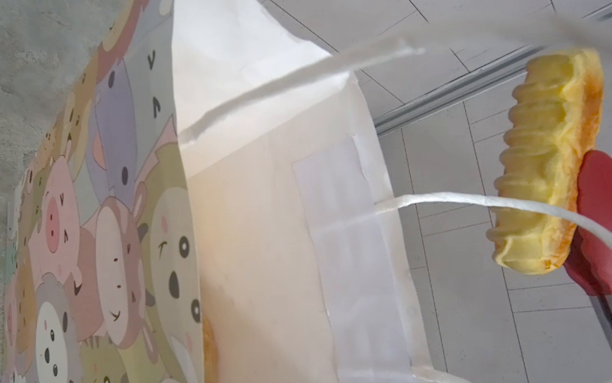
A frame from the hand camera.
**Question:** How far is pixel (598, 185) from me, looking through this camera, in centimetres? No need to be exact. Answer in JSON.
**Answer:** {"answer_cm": 33}

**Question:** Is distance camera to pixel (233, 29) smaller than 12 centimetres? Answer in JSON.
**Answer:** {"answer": false}

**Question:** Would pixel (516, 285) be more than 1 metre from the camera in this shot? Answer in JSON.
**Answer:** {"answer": false}

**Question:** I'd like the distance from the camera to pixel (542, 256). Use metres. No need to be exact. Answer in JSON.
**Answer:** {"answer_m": 0.30}

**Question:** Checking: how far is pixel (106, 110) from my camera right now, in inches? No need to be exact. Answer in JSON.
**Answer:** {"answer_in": 5}

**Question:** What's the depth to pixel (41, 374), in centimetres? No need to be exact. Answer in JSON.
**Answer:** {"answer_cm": 16}

